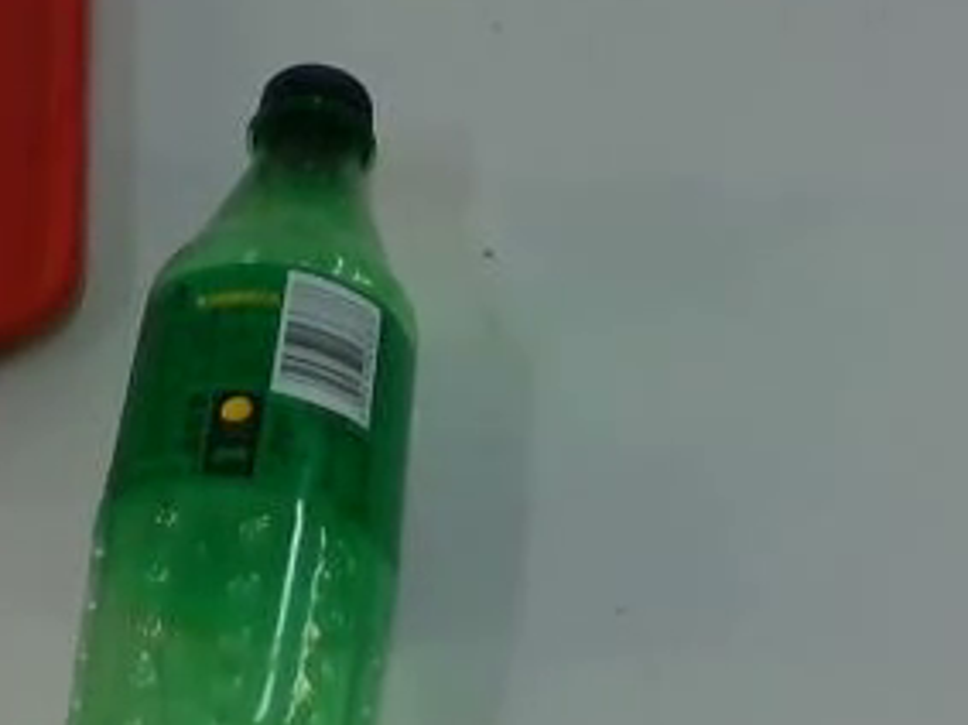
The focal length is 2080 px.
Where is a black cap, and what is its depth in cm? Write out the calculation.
Pixel: (309, 97)
Opposite edges: (262, 101), (370, 118)
Size in the image = √((370 - 262)² + (118 - 101)²) = 109 px
Real size ≈ 2.7 cm
Distance from the camera = focal length × real size / size in the image = 2080 × 2.7 / 109 = 51.5 cm
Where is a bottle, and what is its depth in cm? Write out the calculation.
Pixel: (241, 583)
Opposite edges: (98, 530), (393, 594)
Size in the image = √((393 - 98)² + (594 - 530)²) = 302 px
Real size ≈ 6.0 cm
Distance from the camera = focal length × real size / size in the image = 2080 × 6.0 / 302 = 41.3 cm
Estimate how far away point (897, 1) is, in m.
0.59
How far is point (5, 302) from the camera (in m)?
0.51
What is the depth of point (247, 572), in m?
0.40
